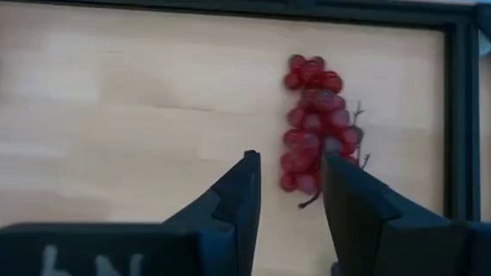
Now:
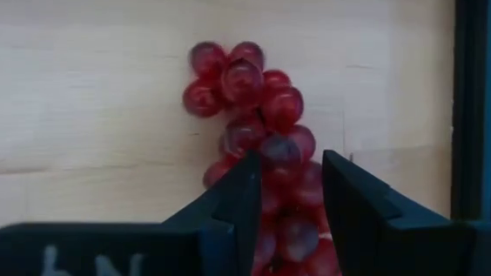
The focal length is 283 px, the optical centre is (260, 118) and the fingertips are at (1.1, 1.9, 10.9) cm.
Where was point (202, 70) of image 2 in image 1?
[293, 67]
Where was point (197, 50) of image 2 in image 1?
[291, 58]
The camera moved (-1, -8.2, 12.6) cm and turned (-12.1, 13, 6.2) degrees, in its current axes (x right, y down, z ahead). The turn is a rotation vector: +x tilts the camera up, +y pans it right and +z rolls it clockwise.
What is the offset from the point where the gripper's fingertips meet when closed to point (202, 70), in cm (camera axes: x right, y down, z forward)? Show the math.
Same point in image 1: (293, 67)
Lens distortion: small
Without the rotation = (293, 67) rotated by (12.1, -13, -6.2) degrees = (219, 2)
Disparity in y = 2 − 70 = -68 px
Pixels from centre = 2 − 118 = -116 px
Depth = (focal length × move down − pixels from centre × move ahead) ÷ disparity = (283 × (-8.2) − (-116) × 12.6) ÷ (-68) = (-2320.6 − (-1461.6)) ÷ (-68) = -859 ÷ (-68) = 12.6 cm
Right of the camera = (x − centre x) × depth ÷ focal length = (202 − 260) × 12.6 ÷ 283 = -2.6 cm
Down from the camera = (y − centre y) × depth ÷ focal length = (70 − 118) × 12.6 ÷ 283 = -2.1 cm
Offset = (right, down, depth) − fingertips = (-2.6, -2.1, 12.6) − (1.1, 1.9, 10.9) = (-3.7, -4.0, 1.7) cm
Between the fingers? no
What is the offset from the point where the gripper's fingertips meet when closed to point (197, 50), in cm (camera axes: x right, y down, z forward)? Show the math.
Same point in image 1: (291, 58)
Lens distortion: small
Without the rotation = (291, 58) rotated by (12.1, -13, -6.2) degrees = (216, -9)
Disparity in y = -9 − 50 = -59 px
Pixels from centre = -9 − 118 = -127 px
Depth = (focal length × move down − pixels from centre × move ahead) ÷ disparity = (283 × (-8.2) − (-127) × 12.6) ÷ (-59) = (-2320.6 − (-1600.2)) ÷ (-59) = -720.4 ÷ (-59) = 12.2 cm
Right of the camera = (x − centre x) × depth ÷ focal length = (197 − 260) × 12.2 ÷ 283 = -2.7 cm
Down from the camera = (y − centre y) × depth ÷ focal length = (50 − 118) × 12.2 ÷ 283 = -2.9 cm
Offset = (right, down, depth) − fingertips = (-2.7, -2.9, 12.2) − (1.1, 1.9, 10.9) = (-3.8, -4.8, 1.3) cm
Between the fingers? no
